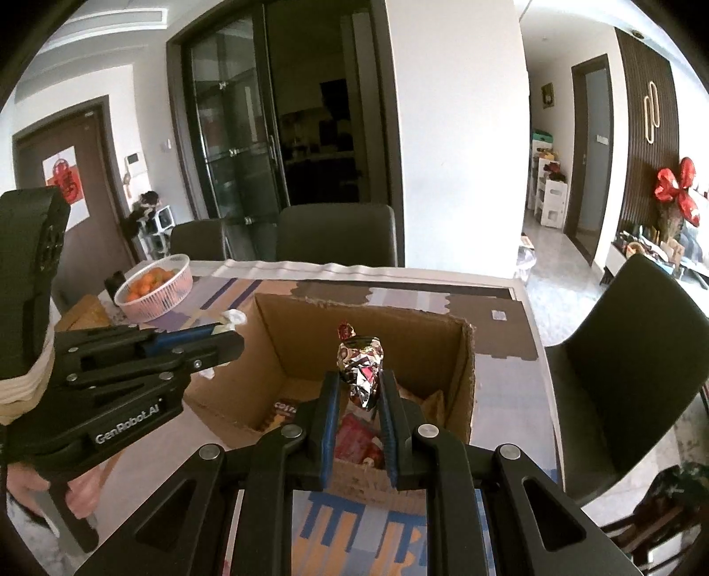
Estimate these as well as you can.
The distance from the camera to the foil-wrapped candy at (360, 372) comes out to 11.1 cm.
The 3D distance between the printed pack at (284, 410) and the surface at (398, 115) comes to 122.4 cm.
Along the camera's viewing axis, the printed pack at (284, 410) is 31.4 cm out.
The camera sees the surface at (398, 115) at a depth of 100.1 cm.
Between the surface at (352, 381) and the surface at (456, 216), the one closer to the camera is the surface at (352, 381).
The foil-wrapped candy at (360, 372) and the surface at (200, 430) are 33.6 cm apart.
